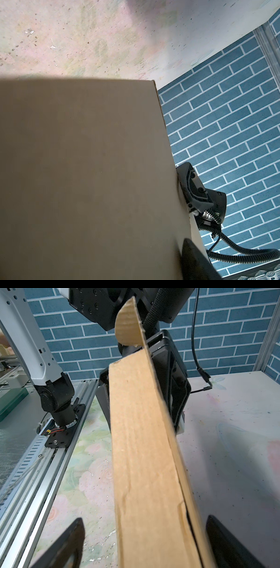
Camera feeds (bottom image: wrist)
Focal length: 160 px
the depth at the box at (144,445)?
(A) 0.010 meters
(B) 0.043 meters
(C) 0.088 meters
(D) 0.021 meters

(C) 0.088 meters

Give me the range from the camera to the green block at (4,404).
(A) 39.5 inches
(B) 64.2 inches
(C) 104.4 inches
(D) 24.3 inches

(D) 24.3 inches

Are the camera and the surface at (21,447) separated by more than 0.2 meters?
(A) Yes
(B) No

(A) Yes

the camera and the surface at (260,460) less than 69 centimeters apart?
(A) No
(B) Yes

(B) Yes

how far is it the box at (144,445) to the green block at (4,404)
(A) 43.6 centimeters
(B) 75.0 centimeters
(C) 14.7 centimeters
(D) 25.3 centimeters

(B) 75.0 centimeters

